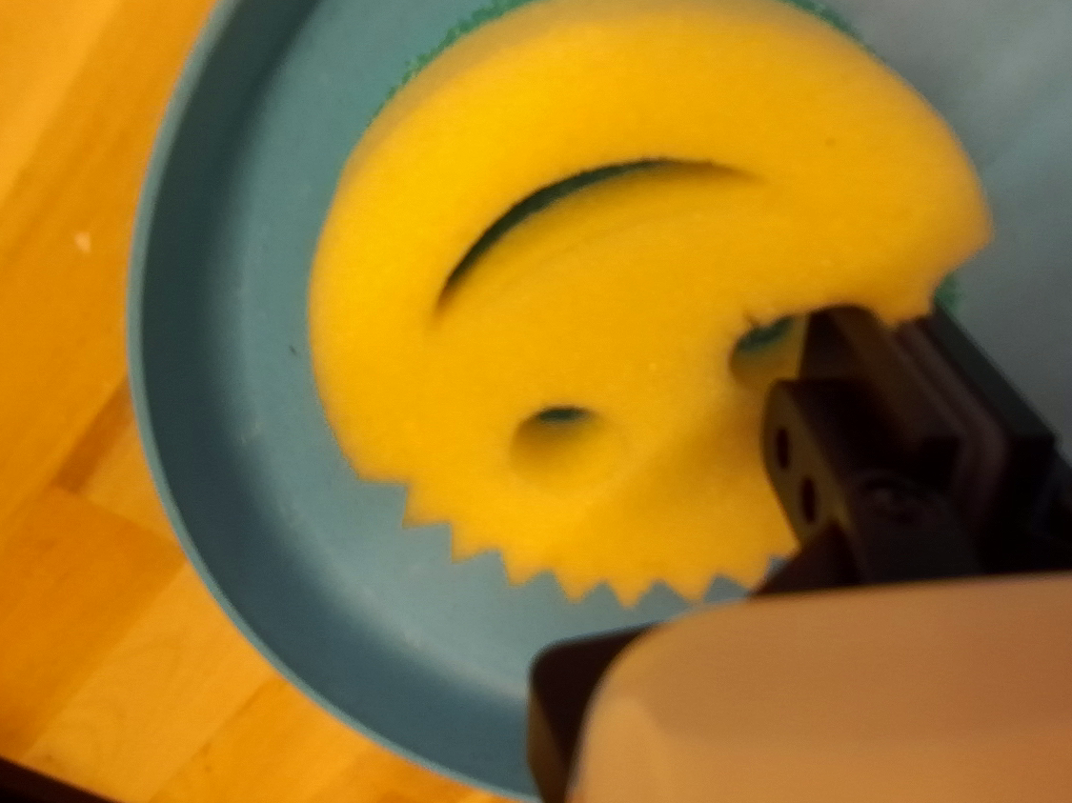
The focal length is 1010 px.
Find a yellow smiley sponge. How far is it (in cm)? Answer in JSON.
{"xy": [654, 173], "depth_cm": 14.0}
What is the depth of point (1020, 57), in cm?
17.0
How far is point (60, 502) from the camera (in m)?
0.219
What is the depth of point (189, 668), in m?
0.249
